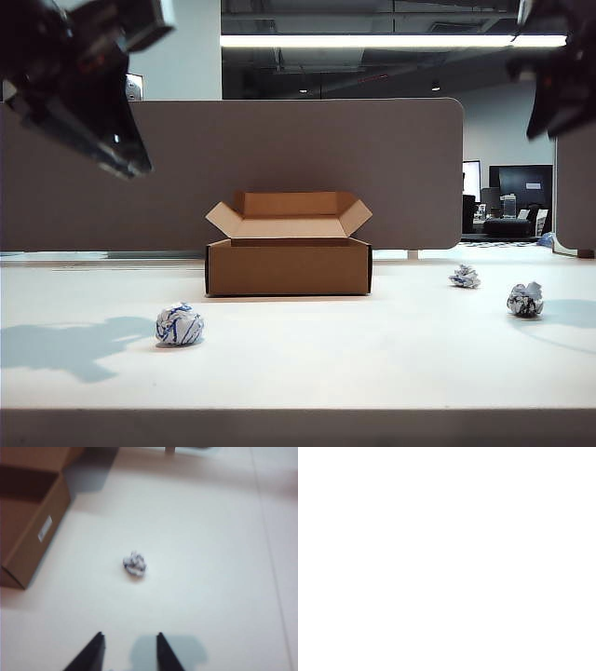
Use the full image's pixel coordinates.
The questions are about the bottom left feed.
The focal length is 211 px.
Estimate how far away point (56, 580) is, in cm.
30.2
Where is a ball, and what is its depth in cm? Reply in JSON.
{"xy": [134, 564], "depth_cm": 30.5}
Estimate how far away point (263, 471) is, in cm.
48.9
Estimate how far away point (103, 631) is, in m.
0.267
